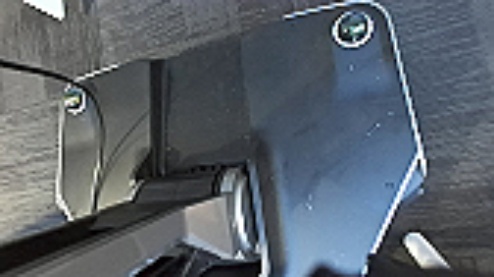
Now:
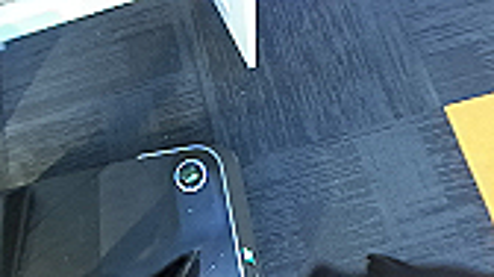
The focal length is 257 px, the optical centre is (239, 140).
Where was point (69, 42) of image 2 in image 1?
out of view
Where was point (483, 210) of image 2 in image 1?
out of view
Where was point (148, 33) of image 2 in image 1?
out of view
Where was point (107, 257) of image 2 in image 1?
[257, 115]
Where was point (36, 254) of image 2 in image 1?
[181, 117]
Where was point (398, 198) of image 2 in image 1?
out of view
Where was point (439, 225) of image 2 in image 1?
out of view
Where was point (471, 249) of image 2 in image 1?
out of view
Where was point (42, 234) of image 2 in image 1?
[184, 99]
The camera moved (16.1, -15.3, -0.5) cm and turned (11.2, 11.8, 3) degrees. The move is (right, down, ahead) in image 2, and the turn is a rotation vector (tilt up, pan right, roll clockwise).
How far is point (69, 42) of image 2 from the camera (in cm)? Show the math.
In image 1: out of view, so can't triangulate
Depth: about 83.2 cm
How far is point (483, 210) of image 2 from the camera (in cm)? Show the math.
In image 1: out of view, so can't triangulate
Depth: about 63.2 cm
